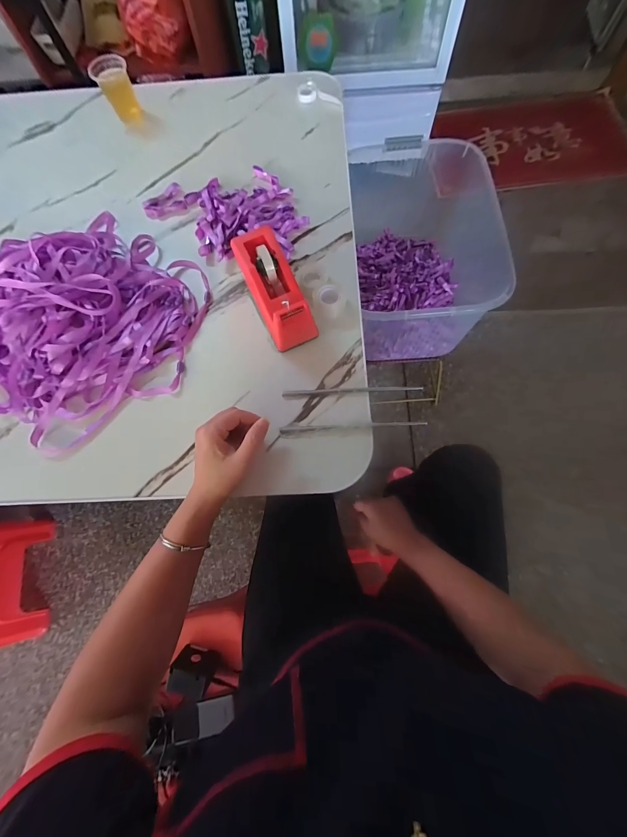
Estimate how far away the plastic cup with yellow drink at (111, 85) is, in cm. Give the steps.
Edges: (97, 57), (141, 118)
Physical size ~ 13.7 cm
Size in pixels = sqrt((141 - 97)**2 + (118 - 57)**2) = 75 px
Focal length ~ 310 px
Depth = focal length * physical size / size in pixels = 310 * 13.7 / 75 = 56.6 cm
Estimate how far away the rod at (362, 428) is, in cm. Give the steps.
Edges: (278, 430), (427, 425)
Physical size ~ 18.8 cm
Size in pixels = sqrt((427 - 278)**2 + (430 - 425)**2) = 149 px
Depth = focal length * physical size / size in pixels = 310 * 18.8 / 149 = 39.1 cm
